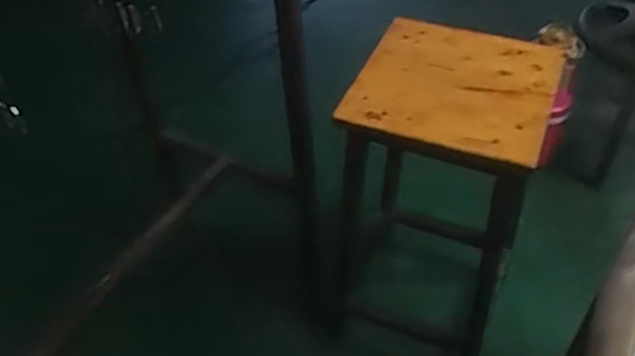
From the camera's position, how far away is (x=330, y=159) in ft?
4.17

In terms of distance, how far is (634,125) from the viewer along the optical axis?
1596mm

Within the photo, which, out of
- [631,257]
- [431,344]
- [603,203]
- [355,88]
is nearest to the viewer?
[631,257]

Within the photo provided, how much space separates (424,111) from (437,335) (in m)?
0.54

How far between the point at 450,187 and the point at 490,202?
88 millimetres

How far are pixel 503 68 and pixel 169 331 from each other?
950mm

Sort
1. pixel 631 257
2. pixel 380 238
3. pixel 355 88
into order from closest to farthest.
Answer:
pixel 631 257 < pixel 355 88 < pixel 380 238

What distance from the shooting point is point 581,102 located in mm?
1973

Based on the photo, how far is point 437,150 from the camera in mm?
907

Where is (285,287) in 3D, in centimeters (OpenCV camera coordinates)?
(-7.3, 24.6, 143.8)

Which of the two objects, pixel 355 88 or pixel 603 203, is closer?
pixel 355 88

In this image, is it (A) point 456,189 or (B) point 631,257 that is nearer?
(B) point 631,257

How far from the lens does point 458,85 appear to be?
1.02 m

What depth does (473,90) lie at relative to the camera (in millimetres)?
1005

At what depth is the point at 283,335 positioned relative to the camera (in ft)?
4.71

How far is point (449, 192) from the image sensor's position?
138.1cm

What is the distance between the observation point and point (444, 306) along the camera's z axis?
132.3 cm

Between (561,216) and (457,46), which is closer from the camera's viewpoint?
(457,46)

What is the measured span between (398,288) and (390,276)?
0.04 meters

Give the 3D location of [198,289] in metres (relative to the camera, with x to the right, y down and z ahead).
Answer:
(-0.271, 0.256, 1.462)

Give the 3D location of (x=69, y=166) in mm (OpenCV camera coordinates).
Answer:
(-758, -36, 1964)

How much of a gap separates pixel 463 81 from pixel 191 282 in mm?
787
